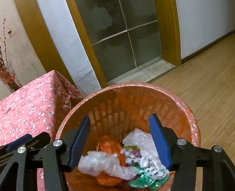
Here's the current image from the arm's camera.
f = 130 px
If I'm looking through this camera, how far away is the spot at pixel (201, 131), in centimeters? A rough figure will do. Depth: 85 centimeters.
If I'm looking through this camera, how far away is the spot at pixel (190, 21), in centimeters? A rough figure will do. Depth: 121 centimeters.
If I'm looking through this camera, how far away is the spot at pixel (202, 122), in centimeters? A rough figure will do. Depth: 90 centimeters.
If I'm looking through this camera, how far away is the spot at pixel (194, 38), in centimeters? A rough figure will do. Depth: 138 centimeters.
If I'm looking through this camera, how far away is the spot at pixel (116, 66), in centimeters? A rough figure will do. Depth: 150 centimeters.
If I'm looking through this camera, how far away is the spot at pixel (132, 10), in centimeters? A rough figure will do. Depth: 118 centimeters.
